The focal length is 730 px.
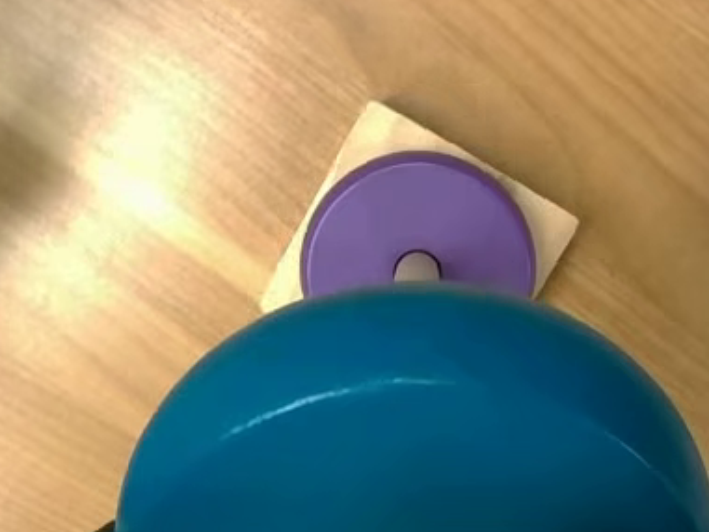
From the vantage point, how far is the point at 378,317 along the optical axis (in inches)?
2.87

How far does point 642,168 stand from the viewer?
259 millimetres

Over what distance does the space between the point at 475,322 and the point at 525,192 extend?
0.182m

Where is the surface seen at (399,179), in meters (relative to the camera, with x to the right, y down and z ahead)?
(0.014, -0.026, 0.223)

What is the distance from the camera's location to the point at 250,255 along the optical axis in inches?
10.89

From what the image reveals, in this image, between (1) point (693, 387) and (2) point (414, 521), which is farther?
(1) point (693, 387)

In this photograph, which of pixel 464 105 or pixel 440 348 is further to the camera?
pixel 464 105

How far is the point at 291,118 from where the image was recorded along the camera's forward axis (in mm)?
267

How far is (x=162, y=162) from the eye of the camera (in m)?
0.274

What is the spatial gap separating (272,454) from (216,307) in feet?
0.706

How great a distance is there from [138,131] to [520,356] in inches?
9.10

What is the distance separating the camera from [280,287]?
0.261 meters

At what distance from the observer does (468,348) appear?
0.069m

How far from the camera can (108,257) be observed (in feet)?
0.922

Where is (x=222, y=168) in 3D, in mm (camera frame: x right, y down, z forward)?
(-48, -36, 272)

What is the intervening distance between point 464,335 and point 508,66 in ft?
0.683

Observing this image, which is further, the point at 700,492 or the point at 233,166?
the point at 233,166
